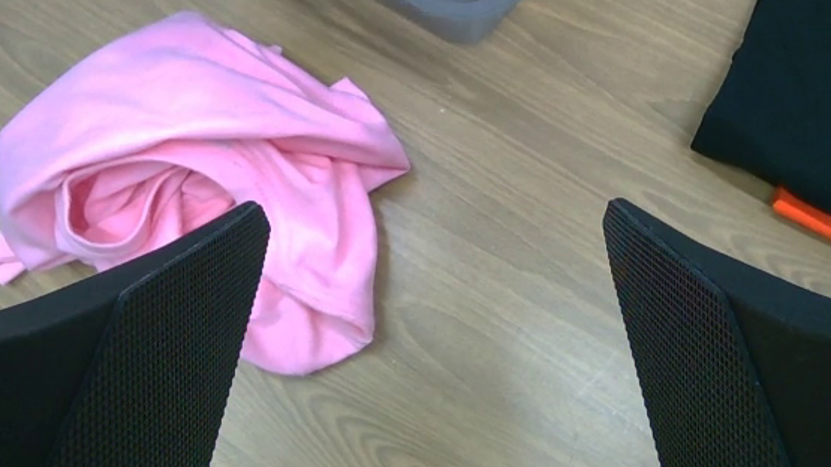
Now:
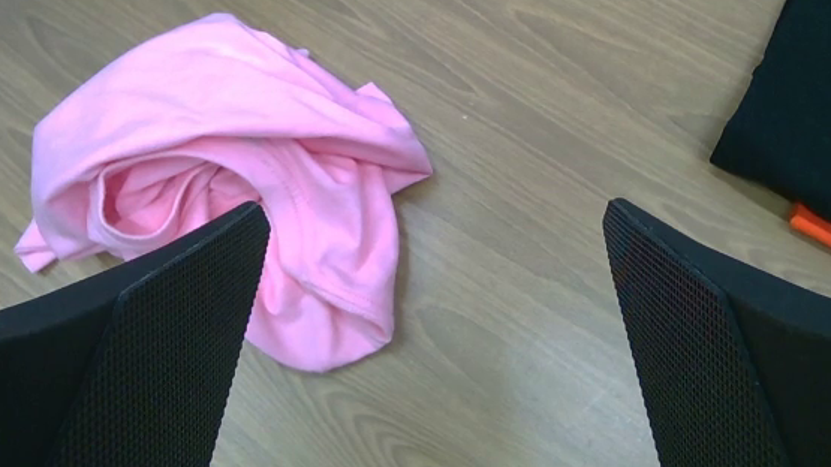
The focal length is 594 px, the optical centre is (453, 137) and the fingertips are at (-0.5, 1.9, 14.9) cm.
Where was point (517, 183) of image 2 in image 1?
[496, 176]
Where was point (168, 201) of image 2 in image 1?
[138, 207]
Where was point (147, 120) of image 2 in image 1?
[113, 124]
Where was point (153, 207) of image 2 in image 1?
[123, 213]
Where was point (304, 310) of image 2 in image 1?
[283, 313]
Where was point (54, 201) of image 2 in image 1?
[18, 210]
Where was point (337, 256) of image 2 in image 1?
[313, 257]
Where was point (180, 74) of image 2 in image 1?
[146, 75]
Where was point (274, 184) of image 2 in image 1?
[247, 186]
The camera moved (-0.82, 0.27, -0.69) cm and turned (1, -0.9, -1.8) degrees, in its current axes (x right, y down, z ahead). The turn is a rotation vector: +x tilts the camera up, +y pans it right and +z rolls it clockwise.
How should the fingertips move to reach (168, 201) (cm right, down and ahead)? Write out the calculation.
In image 1: (138, 207)
Lens distortion: small
Without the rotation = (138, 207) rotated by (-1, 0.9, 1.8) degrees = (147, 207)
Disparity in x = 147 - 168 = -21 px
Pixels from centre = 147 - 453 = -306 px
Depth = (focal length * move right - pixels from centre * move ahead) / disparity = (594 * (-0.82) - (-306) * (-0.69)) / (-21) = (-487.08 - 211.14) / (-21) = -698.22 / (-21) = 33.2 cm
Right of the camera ~ -16.1 cm
Down from the camera ~ 3.6 cm
Offset = (right, down, depth) - fingertips = (-16.1, 3.6, 33.2) - (-0.5, 1.9, 14.9) = (-15.6, 1.7, 18.3) cm
Between the fingers? no
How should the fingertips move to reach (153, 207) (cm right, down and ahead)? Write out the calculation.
In image 1: (123, 213)
Lens distortion: small
Without the rotation = (123, 213) rotated by (-1, 0.9, 1.8) degrees = (132, 213)
Disparity in x = 132 - 153 = -21 px
Pixels from centre = 132 - 453 = -321 px
Depth = (focal length * move right - pixels from centre * move ahead) / disparity = (594 * (-0.82) - (-321) * (-0.69)) / (-21) = (-487.08 - 221.49) / (-21) = -708.57 / (-21) = 33.7 cm
Right of the camera ~ -17.2 cm
Down from the camera ~ 4.0 cm
Offset = (right, down, depth) - fingertips = (-17.2, 4.0, 33.7) - (-0.5, 1.9, 14.9) = (-16.7, 2.1, 18.8) cm
Between the fingers? no
